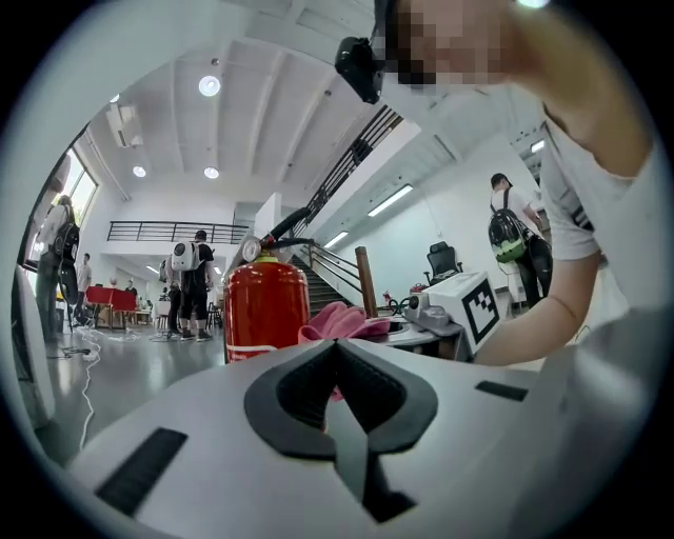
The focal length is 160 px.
[request] the camera and the spot at <269, 135> more than 2 m apart?
[reply] Yes
[request] As seen in the photo, which lies farther from the camera: the spot at <268, 325> or the spot at <381, 261>?
[reply] spot at <381, 261>
[request] Would you say the spot at <209, 188> sits under 2.1 m away from the camera?
[reply] No
[request] how far past the spot at <369, 142> is the spot at <341, 167>, depth-wise
Report lengths in metres. Number only.
[reply] 0.76
[request] I want to know how far the spot at <360, 266> is from the camera. Report lengths in metres. Number only.
[reply] 2.63
